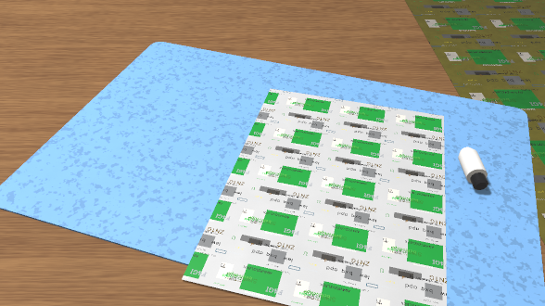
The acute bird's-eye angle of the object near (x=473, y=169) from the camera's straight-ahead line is 1°.
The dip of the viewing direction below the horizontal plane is 40°.
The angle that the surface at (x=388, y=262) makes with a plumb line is 90°.
